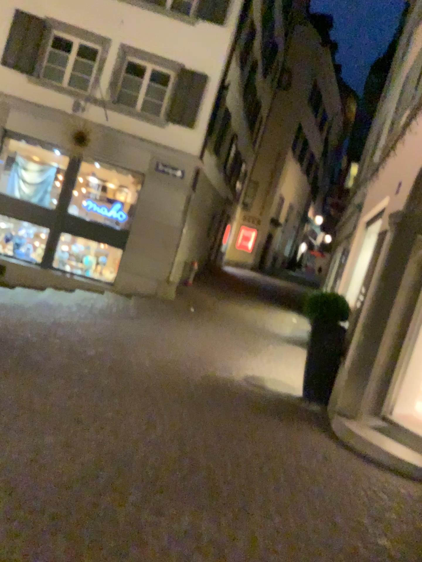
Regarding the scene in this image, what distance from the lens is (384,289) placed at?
491 cm

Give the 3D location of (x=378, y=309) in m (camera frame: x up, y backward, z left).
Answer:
(-0.37, -4.98, -1.77)

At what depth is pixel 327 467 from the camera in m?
3.80

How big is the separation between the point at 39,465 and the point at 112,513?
581 millimetres

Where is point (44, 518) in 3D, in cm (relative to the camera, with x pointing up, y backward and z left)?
(-111, -215, 76)

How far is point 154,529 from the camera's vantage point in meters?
2.30

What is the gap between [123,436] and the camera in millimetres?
3393

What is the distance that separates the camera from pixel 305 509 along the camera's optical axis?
115 inches

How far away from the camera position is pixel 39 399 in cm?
376

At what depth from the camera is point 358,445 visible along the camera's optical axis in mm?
4504

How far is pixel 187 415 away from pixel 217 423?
29cm

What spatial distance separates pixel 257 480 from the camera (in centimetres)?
319

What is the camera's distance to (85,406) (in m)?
3.85

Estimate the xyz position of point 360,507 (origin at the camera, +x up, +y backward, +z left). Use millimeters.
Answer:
(-1555, -3158, -1004)

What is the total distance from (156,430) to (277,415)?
67.4 inches
